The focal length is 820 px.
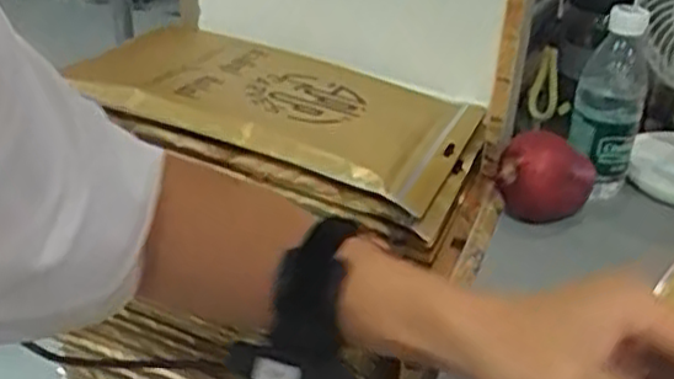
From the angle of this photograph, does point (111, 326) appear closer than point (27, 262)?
No

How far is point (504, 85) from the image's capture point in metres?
0.760

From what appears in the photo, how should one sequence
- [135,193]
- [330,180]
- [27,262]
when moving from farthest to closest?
[330,180] → [135,193] → [27,262]

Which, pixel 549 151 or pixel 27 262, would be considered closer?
pixel 27 262

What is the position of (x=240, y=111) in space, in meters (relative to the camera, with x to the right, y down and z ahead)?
(-0.081, -0.065, 0.689)

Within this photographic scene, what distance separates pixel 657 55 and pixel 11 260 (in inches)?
24.25

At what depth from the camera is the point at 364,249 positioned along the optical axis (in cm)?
44.3

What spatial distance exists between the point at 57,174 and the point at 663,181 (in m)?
0.602

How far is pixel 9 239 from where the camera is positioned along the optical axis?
0.327 metres

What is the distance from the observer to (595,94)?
0.802m

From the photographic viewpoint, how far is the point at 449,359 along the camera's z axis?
413 millimetres

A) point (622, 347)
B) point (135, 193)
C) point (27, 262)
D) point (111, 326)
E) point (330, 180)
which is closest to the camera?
point (27, 262)

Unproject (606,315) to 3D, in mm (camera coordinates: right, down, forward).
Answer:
(126, 59, 386)

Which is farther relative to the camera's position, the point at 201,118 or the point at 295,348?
the point at 201,118

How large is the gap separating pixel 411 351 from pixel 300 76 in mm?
414

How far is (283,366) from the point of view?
43.4cm

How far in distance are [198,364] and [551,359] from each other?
47.4 centimetres

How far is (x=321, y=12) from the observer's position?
2.713 feet

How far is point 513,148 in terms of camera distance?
0.749 meters

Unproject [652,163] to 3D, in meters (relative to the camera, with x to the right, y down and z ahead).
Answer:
(0.301, -0.025, 0.788)

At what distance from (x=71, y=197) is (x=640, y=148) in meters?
0.617

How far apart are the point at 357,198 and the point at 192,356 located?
250 millimetres

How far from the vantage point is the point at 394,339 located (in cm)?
43.4
